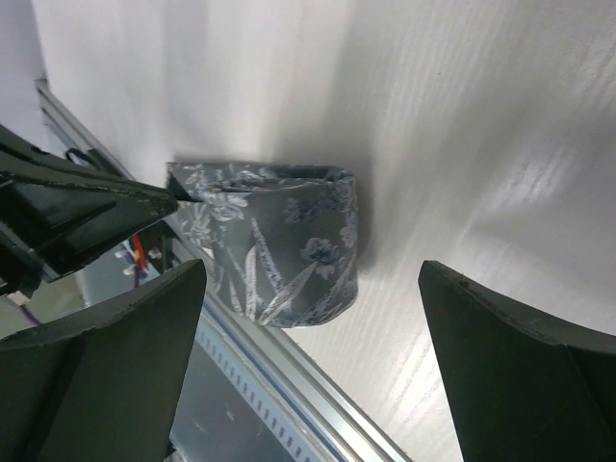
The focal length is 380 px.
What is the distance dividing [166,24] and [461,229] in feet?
0.882

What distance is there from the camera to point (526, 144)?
14.7 centimetres

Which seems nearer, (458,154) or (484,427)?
(484,427)

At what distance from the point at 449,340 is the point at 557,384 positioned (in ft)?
0.150

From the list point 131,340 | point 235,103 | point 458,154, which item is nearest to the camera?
point 131,340

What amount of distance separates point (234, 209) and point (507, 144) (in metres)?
0.120

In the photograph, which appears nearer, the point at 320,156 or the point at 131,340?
the point at 131,340

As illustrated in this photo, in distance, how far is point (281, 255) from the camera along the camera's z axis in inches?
6.72

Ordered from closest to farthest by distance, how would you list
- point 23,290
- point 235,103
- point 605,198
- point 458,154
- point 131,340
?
1. point 131,340
2. point 605,198
3. point 458,154
4. point 23,290
5. point 235,103

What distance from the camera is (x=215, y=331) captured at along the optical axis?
0.357m

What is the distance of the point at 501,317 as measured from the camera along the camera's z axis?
0.082m

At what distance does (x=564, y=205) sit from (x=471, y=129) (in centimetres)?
4.8

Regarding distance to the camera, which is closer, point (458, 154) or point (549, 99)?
point (549, 99)

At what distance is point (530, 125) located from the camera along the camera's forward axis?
143 mm

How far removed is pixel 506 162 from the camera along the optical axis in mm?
153

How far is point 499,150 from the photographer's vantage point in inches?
6.08

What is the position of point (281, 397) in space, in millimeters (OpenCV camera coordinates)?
(-24, 149, 309)

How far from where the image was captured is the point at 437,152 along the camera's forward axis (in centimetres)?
17.3

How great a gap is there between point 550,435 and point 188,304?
9.7 cm

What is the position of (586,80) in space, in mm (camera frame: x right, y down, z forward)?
(97, -49, 128)

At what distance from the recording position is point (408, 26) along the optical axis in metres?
0.164

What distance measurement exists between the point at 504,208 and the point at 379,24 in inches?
3.99

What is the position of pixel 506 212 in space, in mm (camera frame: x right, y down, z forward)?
(86, -4, 159)
